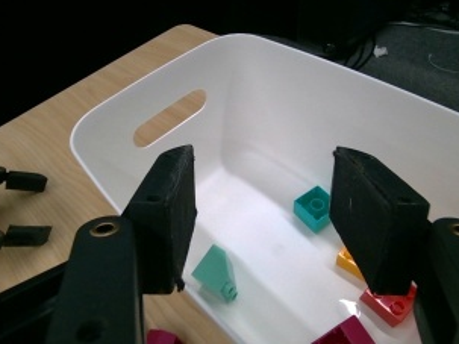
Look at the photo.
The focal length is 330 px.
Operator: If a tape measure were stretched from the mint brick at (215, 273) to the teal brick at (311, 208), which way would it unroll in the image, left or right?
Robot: right
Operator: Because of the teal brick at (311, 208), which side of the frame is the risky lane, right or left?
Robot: right
